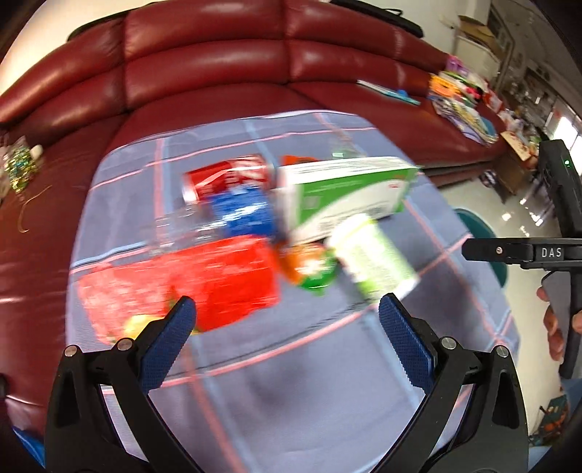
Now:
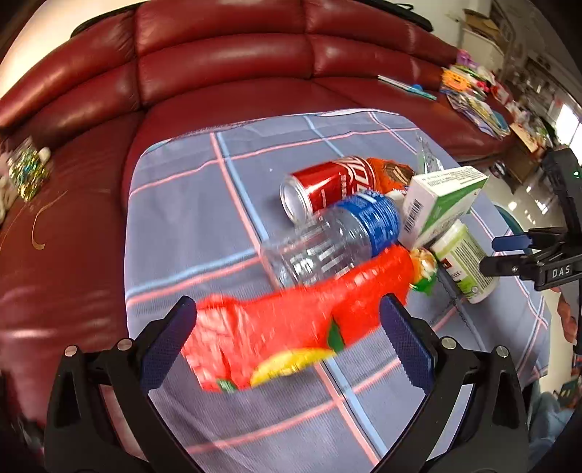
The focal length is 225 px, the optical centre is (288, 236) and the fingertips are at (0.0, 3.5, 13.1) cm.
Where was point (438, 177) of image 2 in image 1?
[321, 165]
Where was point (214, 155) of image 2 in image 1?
[153, 158]
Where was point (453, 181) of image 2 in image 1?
[342, 168]
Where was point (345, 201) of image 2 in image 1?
[219, 194]
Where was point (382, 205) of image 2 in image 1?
[251, 196]
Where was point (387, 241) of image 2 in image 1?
[247, 231]
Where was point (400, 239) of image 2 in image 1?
[277, 232]
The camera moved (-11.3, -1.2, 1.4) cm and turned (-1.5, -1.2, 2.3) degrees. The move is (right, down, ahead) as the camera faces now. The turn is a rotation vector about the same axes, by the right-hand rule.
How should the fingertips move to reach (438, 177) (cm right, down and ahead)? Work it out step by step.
Same point in image 1: (321, 165)
Lens distortion: too large to triangulate
Depth by eye ≈ 17.3 cm
Right of the camera ≈ 14.3 cm
Down from the camera ≈ -5.5 cm
From the fingertips = (right, down, depth) - fingertips = (14.3, -5.5, 17.3) - (0.0, 3.5, 13.1) = (14.3, -9.0, 4.2) cm
Between the fingers? no
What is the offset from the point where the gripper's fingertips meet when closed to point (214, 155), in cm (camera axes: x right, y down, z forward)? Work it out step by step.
Same point in image 1: (153, 158)
Lens distortion: too large to triangulate
Depth by eye ≈ 30.1 cm
Right of the camera ≈ -10.8 cm
Down from the camera ≈ -11.8 cm
From the fingertips = (right, down, depth) - fingertips = (-10.8, -11.8, 30.1) - (0.0, 3.5, 13.1) = (-10.8, -15.3, 17.0) cm
Between the fingers? no
